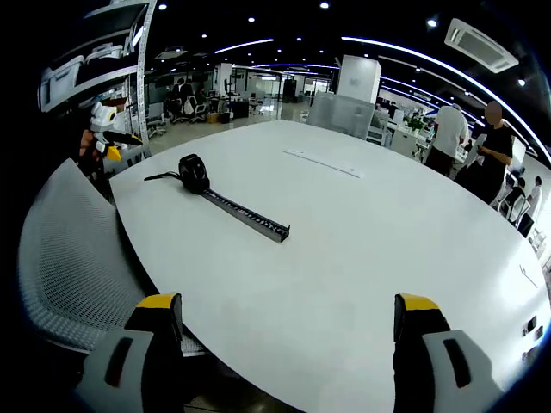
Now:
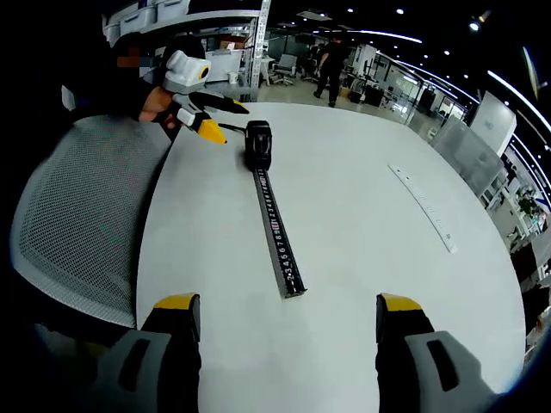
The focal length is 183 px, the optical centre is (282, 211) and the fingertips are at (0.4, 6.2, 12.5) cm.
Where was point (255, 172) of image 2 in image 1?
[202, 193]
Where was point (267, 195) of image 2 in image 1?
[222, 200]
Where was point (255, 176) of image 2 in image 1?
[204, 196]
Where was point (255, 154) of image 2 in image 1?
[196, 180]
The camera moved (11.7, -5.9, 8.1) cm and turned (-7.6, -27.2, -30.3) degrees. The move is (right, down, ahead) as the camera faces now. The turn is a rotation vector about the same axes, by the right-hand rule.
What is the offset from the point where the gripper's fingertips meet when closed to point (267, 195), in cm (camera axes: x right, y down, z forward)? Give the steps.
Match in image 1: (222, 200)
Lens distortion: small
Corrected for the turn = (222, 200) rotated by (7.6, 27.2, 30.3) degrees = (327, 171)
Shift in x = 327 - 267 = 60 px
Pixels from centre = 327 - 282 = 45 px
Depth = (focal length * move right - pixels from centre * move ahead) / shift = (183 * 11.7 - 45 * 8.1) / 60 = (2141.1 - 364.5) / 60 = 1776.6 / 60 = 29.6 cm
Right of the camera = (x - centre x) * depth / focal length = (267 - 282) * 29.6 / 183 = -2.4 cm
Down from the camera = (y - centre y) * depth / focal length = (195 - 211) * 29.6 / 183 = -2.6 cm
From the fingertips = (right, down, depth) - fingertips = (-2.4, -2.6, 29.6) - (0.4, 6.2, 12.5) = (-2.8, -8.8, 17.1) cm
If I closed now, would that point be between the fingertips? no
